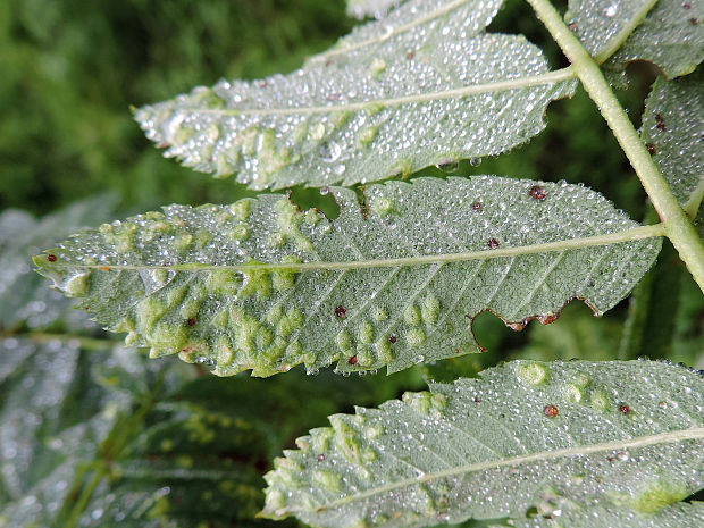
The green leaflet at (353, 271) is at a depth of 0.09 m.
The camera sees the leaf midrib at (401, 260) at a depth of 0.09 m.
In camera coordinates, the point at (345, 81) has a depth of 0.10 m.
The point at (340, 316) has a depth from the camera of 0.09 m.
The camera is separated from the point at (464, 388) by 0.09 m.
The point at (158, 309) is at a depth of 0.09 m.
